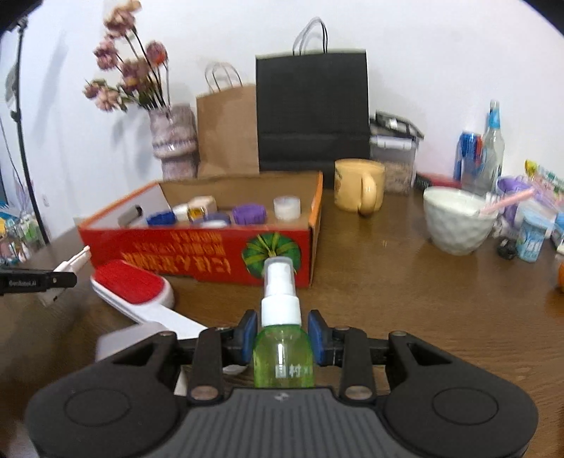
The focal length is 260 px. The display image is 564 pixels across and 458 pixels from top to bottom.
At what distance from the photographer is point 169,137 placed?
2.032ft

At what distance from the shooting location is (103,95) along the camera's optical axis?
491 mm

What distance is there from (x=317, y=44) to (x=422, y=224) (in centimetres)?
51.1

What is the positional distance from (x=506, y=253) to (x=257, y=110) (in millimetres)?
579

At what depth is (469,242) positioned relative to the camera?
290mm

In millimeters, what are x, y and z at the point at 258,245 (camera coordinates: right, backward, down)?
(-24, -252, -8)

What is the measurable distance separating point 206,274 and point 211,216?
17.5 cm

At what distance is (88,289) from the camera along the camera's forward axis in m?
0.286

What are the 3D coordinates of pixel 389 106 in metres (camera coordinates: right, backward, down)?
(0.265, -0.543, -0.367)

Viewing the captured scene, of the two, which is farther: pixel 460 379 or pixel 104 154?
pixel 104 154

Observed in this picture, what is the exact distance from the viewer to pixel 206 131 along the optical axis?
65.5 cm

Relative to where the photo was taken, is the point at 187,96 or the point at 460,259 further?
the point at 187,96

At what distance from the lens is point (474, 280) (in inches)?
10.27

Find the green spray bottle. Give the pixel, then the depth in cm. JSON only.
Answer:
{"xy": [282, 359], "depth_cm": 11.4}

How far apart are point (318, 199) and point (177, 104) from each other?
0.556 meters

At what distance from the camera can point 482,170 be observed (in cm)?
47.0

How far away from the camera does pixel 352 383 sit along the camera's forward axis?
61 millimetres

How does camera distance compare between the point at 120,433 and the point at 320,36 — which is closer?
the point at 120,433
